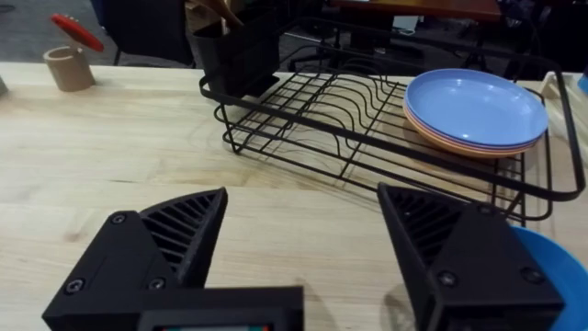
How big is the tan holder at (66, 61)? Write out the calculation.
Actual size ≈ 7.8 cm
Edge pixels: (60, 47), (79, 90)
Size in the image = √((79 − 60)² + (90 − 47)²) = 47 px
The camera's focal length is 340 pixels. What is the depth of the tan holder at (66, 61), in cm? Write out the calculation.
Depth = focal length × actual size ÷ size in the image = 340 × 7.8 ÷ 47 = 56.4 cm
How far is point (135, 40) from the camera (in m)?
1.599
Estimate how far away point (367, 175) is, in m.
0.418
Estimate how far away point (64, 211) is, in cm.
37.4
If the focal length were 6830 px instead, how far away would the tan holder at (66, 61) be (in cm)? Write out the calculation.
Depth = focal length × actual size ÷ size in the image = 6830 × 7.8 ÷ 47 = 1133.5 cm
